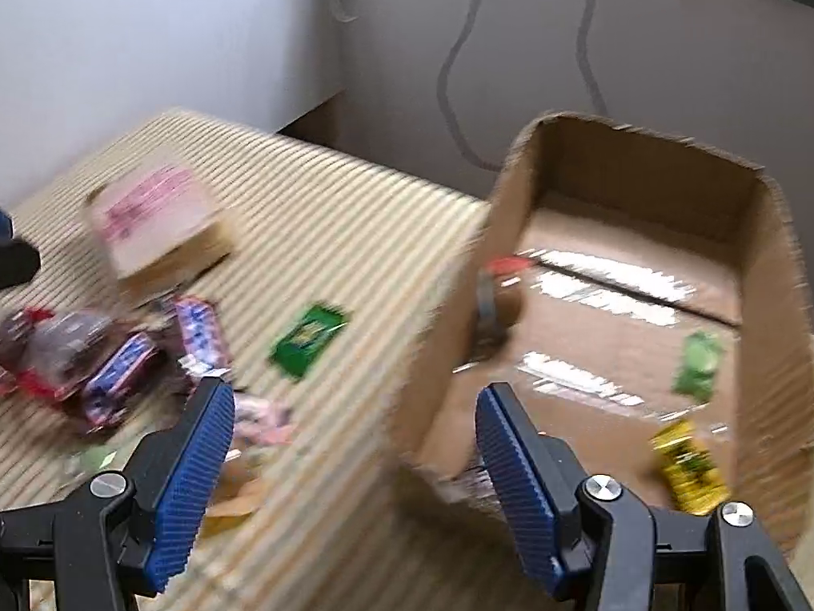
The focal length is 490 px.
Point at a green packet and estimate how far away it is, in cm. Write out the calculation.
Pixel: (318, 327)
Endpoints: (282, 369), (332, 305)
Span in the image = √((332 - 282)² + (369 - 305)²) = 81 px
Actual span ≈ 4.5 cm
Distance from the camera = focal length × actual span / span in the image = 490 × 4.5 / 81 = 27.2 cm
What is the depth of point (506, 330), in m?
0.251
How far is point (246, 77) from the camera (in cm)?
60.8
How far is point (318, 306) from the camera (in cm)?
27.7
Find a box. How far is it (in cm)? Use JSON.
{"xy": [669, 237], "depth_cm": 28.4}
